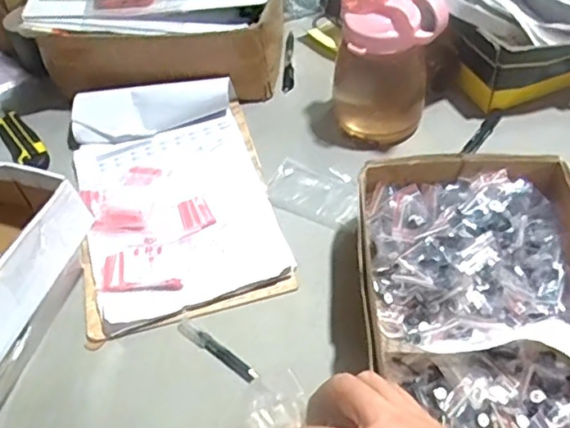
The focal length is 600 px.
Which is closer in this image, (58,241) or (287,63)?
(58,241)

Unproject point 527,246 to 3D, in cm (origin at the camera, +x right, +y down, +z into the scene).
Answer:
(24.4, 3.2, 60.2)

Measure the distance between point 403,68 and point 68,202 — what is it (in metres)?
0.42

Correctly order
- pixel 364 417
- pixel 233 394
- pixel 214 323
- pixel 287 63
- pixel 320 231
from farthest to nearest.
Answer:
pixel 287 63 → pixel 320 231 → pixel 214 323 → pixel 233 394 → pixel 364 417

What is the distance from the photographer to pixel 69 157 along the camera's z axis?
0.78 metres

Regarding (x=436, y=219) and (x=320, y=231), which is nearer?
(x=436, y=219)

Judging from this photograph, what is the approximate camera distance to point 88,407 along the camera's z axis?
0.56 metres

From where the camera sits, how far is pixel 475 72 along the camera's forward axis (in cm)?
78.1

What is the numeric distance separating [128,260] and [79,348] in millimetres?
103

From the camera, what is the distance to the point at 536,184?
0.62 meters

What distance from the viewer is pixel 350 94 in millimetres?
764

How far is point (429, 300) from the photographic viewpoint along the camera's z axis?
0.59m

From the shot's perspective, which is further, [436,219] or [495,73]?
[495,73]

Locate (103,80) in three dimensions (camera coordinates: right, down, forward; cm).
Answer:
(-25.2, -18.5, 83.1)

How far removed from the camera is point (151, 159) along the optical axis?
2.490 feet

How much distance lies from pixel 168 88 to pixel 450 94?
1.274 feet

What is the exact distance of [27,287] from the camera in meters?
0.55

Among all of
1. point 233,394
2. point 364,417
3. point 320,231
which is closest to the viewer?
point 364,417

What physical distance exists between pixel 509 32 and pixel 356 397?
574 millimetres

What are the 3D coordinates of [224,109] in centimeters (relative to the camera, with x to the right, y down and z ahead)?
(-8.1, -14.1, 81.2)

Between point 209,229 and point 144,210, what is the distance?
0.265 ft

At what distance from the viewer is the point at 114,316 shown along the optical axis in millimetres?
612

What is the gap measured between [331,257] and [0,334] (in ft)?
1.10
